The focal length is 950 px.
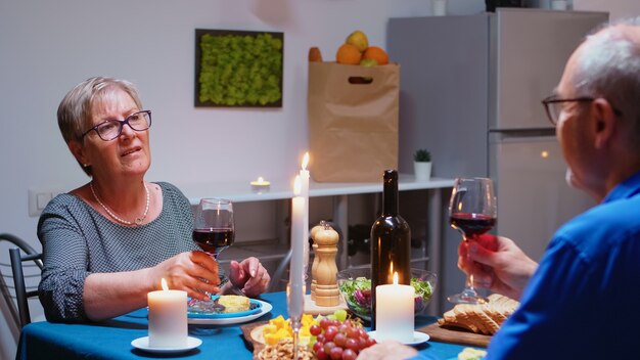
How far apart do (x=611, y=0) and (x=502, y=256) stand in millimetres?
3490

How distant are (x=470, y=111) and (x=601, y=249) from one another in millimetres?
2973

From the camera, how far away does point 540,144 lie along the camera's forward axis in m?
4.19

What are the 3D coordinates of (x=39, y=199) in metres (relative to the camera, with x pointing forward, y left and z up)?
(3.51, 1.03, -0.07)

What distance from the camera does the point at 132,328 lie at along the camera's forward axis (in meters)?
2.03

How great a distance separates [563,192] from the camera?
4344mm

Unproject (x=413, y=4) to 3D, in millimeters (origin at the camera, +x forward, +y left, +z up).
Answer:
(4531, -445, 834)

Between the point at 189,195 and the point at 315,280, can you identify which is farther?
the point at 189,195

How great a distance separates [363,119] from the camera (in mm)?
3988

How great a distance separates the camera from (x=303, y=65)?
4199mm

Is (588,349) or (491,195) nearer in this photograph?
(588,349)

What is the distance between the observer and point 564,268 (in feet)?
3.99

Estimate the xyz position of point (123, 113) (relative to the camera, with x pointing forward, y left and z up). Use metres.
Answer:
(2.45, 0.51, 0.17)

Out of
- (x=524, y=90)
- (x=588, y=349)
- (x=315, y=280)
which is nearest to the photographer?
(x=588, y=349)

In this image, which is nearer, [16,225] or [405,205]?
[16,225]

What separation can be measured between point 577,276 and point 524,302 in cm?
8

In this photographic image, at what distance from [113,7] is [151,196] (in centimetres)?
133

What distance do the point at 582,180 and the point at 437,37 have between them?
2968mm

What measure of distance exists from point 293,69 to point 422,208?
0.85 meters

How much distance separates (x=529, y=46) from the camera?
4.11 metres

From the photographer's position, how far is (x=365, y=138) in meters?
4.01

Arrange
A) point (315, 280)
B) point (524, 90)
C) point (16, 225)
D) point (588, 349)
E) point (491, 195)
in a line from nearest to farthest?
point (588, 349)
point (491, 195)
point (315, 280)
point (16, 225)
point (524, 90)

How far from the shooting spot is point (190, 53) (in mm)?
3877
